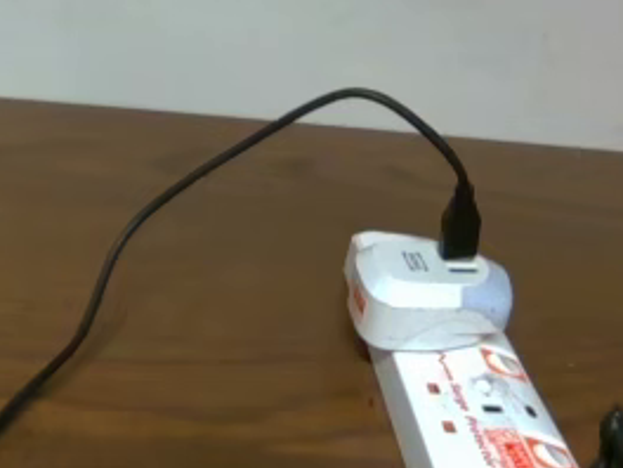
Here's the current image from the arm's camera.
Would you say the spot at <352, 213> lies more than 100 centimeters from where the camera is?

No

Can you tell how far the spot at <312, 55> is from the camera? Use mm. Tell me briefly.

The distance between the lens and the spot at <312, 55> is 603 millimeters.

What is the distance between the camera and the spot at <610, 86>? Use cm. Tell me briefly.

The distance between the lens and the spot at <610, 86> is 65.3 centimeters.

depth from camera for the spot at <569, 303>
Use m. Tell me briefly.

The distance from the camera to the spot at <569, 303> is 0.465 meters.

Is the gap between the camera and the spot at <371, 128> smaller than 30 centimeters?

No

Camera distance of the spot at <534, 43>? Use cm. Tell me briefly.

In this image, the depth of the spot at <534, 43> is roughly 62.4 centimeters.

